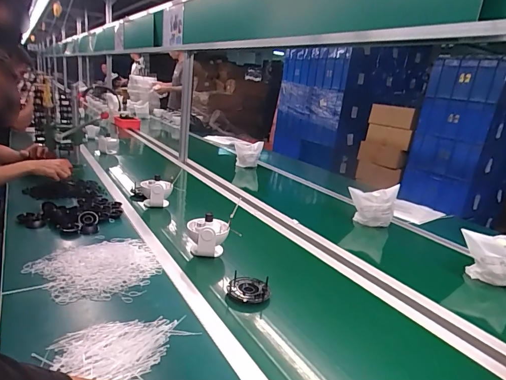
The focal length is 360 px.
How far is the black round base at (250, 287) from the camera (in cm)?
84.9
